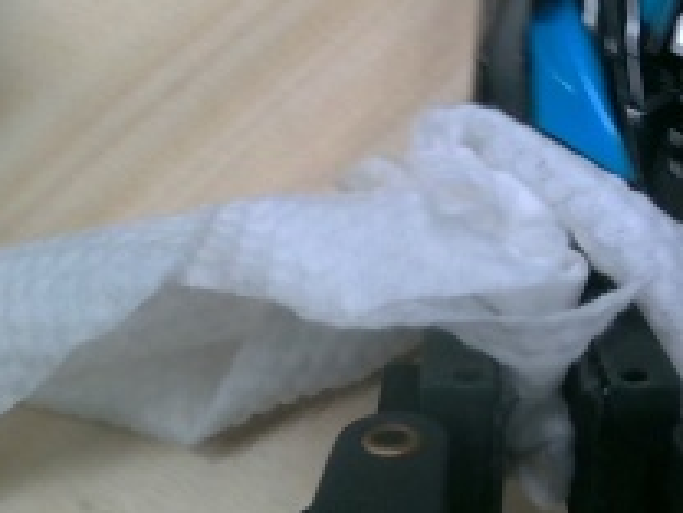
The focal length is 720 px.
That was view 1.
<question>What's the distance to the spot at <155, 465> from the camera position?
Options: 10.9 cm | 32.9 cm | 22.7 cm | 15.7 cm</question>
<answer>10.9 cm</answer>
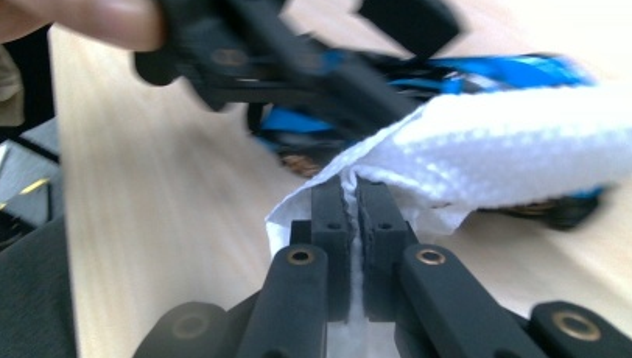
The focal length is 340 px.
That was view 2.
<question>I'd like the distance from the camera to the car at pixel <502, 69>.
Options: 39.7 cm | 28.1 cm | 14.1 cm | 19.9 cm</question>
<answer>14.1 cm</answer>
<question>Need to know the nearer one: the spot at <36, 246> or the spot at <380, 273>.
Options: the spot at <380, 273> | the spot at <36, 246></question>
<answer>the spot at <380, 273></answer>
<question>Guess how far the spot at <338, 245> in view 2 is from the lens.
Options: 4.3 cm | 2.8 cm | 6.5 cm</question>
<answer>6.5 cm</answer>
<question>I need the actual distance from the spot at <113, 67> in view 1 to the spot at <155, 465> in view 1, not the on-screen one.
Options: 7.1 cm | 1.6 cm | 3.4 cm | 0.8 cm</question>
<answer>7.1 cm</answer>
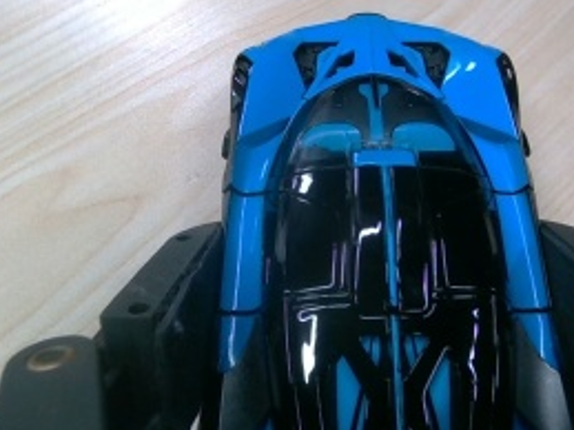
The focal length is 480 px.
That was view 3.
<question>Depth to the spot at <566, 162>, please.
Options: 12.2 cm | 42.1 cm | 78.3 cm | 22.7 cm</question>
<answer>12.2 cm</answer>
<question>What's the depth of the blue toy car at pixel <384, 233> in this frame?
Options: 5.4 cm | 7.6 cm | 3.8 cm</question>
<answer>7.6 cm</answer>
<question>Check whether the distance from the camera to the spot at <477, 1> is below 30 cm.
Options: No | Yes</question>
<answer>Yes</answer>
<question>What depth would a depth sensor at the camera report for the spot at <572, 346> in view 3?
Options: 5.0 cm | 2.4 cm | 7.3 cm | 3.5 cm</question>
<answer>7.3 cm</answer>
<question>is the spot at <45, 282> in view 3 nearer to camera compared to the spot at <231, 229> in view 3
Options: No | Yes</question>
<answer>No</answer>
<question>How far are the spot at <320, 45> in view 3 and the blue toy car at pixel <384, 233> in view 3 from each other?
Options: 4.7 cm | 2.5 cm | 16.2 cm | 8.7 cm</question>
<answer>4.7 cm</answer>
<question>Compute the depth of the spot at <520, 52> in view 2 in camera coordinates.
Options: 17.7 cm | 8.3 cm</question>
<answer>17.7 cm</answer>
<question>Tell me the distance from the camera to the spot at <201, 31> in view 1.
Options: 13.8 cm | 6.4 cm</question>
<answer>13.8 cm</answer>
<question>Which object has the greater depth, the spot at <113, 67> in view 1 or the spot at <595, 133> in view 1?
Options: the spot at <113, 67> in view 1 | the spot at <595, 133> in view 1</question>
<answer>the spot at <113, 67> in view 1</answer>
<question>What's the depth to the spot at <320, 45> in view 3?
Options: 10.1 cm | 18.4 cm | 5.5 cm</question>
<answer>10.1 cm</answer>
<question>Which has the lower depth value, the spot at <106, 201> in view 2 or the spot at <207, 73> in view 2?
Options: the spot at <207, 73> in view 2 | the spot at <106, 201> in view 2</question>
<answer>the spot at <207, 73> in view 2</answer>
